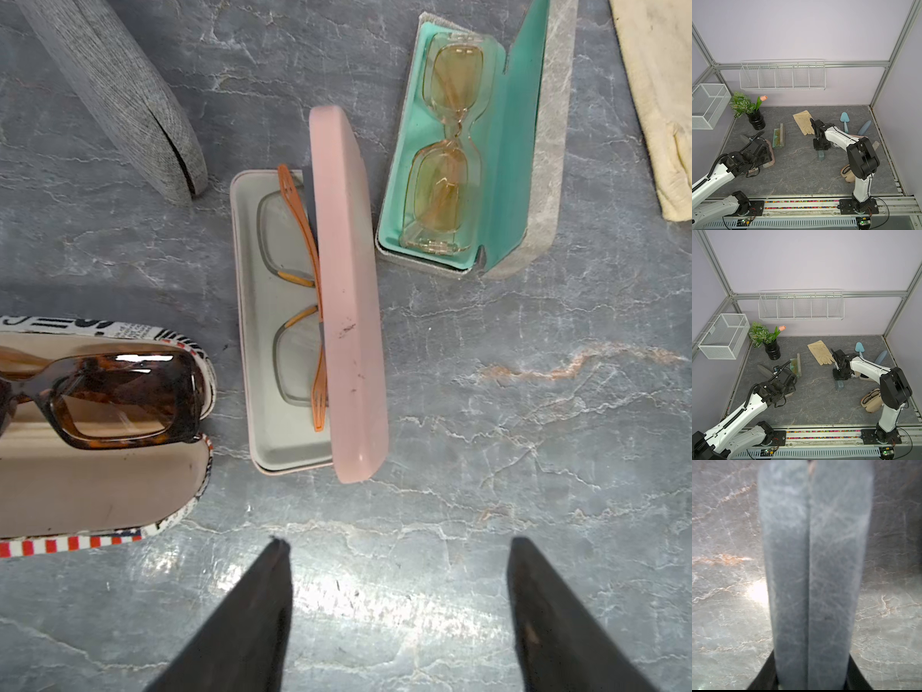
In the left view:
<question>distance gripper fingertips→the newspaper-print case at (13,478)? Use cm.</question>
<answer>Around 19.9 centimeters, I'd say.</answer>
